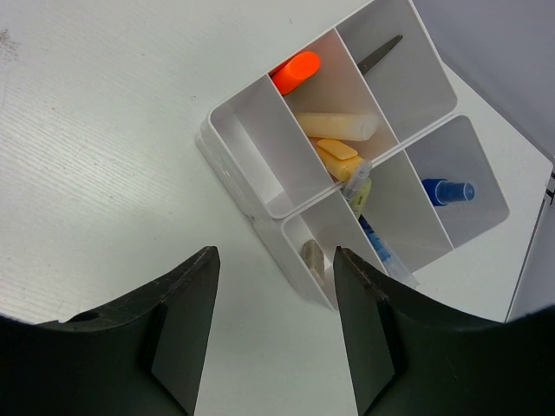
Give the depth of the white tray at 229,159 relative to the camera. Report lengths in centimetres. Tell me briefly. -> Approximately 25.3 cm.
How far is the white tray at 229,159 displaced sideways from the gripper fingers, in centimetres? Tell me briefly. -> Close to 3.4 cm left.
